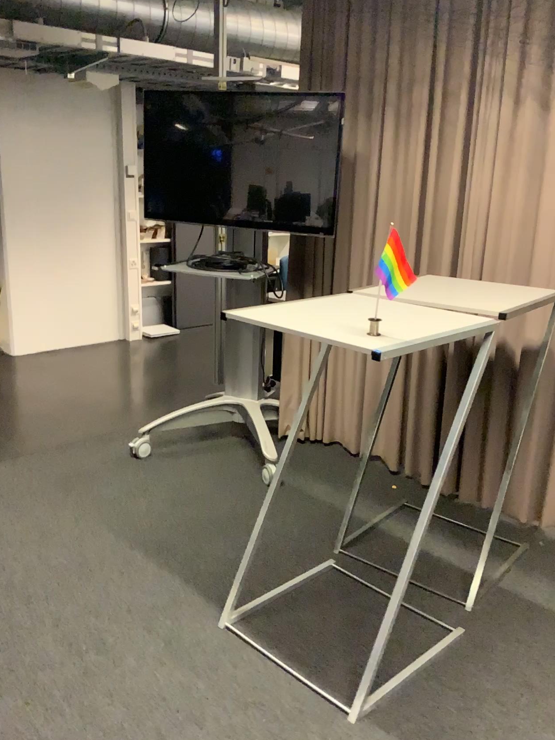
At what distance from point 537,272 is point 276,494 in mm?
1557

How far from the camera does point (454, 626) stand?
246 centimetres

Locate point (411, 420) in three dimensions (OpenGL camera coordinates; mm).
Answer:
(644, -245, -3382)

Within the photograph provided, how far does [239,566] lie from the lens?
8.22 ft

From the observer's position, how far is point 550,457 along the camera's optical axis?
3.08 m

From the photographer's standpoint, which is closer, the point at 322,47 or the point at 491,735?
the point at 491,735

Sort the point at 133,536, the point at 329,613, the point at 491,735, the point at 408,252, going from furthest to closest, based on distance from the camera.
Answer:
1. the point at 408,252
2. the point at 133,536
3. the point at 329,613
4. the point at 491,735

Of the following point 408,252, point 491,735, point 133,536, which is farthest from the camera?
point 408,252

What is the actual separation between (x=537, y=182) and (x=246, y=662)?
7.05 feet

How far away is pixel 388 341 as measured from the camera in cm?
185

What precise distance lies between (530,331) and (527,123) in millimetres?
848

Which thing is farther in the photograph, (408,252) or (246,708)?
(408,252)

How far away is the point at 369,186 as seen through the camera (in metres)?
3.59

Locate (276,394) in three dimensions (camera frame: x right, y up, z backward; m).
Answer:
(-0.01, -0.14, -4.01)

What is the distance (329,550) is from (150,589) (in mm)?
744

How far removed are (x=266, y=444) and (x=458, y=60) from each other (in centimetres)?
193

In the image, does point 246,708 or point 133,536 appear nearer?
point 246,708

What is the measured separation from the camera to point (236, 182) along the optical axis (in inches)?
139

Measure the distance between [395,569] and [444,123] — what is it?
6.38 ft

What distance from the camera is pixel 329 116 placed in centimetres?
329

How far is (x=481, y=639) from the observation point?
240cm

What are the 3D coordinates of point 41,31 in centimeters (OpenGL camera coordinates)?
(-129, 185, -379)

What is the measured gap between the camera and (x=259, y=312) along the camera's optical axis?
2090 millimetres
